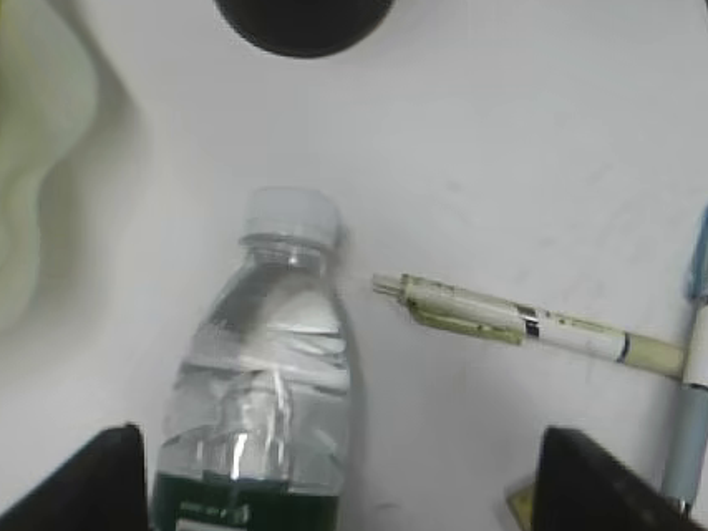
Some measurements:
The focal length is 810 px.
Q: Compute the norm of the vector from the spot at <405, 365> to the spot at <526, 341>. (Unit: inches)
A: 1.8 in.
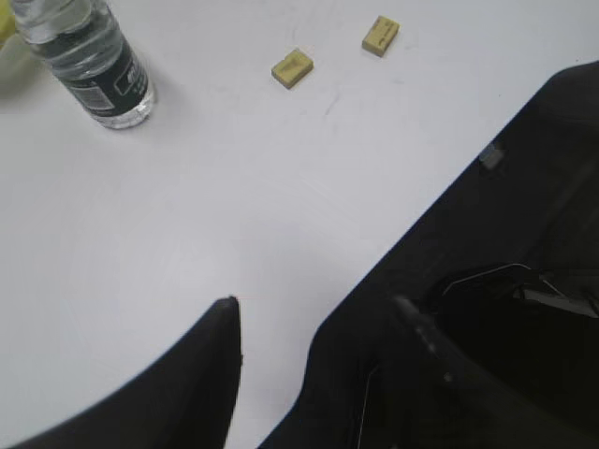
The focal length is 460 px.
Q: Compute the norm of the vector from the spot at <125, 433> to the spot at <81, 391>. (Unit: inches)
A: 12.2 in.
